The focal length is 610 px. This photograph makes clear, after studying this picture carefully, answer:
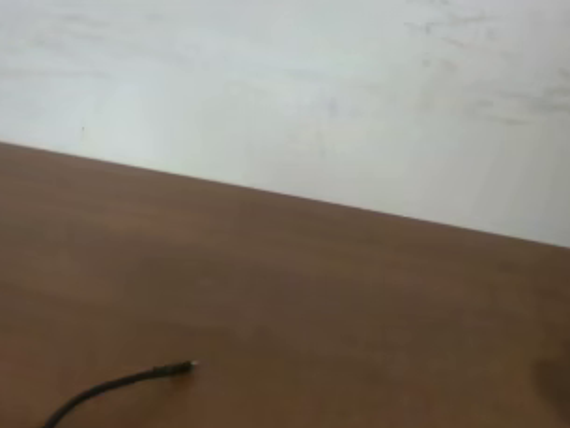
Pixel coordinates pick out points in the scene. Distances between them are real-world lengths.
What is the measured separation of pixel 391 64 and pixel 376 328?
26.0cm

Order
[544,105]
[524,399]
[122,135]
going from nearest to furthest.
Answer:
[524,399], [544,105], [122,135]

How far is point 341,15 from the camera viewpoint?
567 mm

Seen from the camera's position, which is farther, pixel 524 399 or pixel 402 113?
pixel 402 113

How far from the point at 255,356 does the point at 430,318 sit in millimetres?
147

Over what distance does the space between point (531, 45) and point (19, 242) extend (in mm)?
470

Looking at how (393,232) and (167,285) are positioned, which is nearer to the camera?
(167,285)

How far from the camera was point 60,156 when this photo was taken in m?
0.677

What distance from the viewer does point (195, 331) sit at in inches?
16.27

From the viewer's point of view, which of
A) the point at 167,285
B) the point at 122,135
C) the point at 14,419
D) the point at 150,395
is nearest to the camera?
the point at 14,419

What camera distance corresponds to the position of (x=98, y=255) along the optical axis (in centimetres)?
49.2

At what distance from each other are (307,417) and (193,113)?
1.237ft

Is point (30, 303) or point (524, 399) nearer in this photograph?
point (524, 399)

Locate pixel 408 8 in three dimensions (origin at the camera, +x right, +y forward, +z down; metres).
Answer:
(0.110, 0.554, -0.182)

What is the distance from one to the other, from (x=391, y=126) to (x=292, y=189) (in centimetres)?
12.2

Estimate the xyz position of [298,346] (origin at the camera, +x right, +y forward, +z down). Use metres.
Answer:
(0.009, 0.411, 0.091)

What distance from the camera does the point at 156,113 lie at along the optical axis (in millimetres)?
642

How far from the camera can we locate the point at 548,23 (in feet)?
1.751

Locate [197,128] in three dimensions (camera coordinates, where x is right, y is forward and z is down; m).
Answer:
(-0.092, 0.639, -0.089)

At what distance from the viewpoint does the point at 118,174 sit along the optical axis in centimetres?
64.5

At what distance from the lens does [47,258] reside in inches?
18.89

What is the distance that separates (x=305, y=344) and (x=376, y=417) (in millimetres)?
78

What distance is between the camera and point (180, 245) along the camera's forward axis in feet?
1.718
